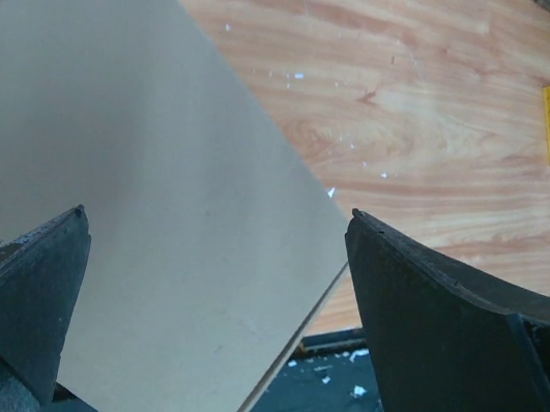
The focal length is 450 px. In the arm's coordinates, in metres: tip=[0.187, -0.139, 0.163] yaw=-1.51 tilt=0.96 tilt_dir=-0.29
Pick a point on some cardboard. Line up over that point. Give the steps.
Cardboard: pixel (68, 100)
Where the gripper would land: (136, 198)
Error right in the image ≈ -0.035 m
Error up in the image ≈ 0.048 m
Image right, in the arm's axes = (cos(yaw), sin(yaw)) = (cos(-1.51), sin(-1.51)) = (0.061, -0.998)
Image up, in the arm's axes = (-sin(yaw), cos(yaw)) = (0.998, 0.061)
Move = error right · image right + error up · image up = -0.035 · (0.061, -0.998) + 0.048 · (0.998, 0.061) = (0.046, 0.038) m
Target = tip + move = (0.187, -0.139) + (0.046, 0.038) = (0.233, -0.101) m
Length of the move = √(0.046² + 0.038²) = 0.060 m
Lined up to begin with (within 0.02 m)? 0.060 ≥ 0.02, so no
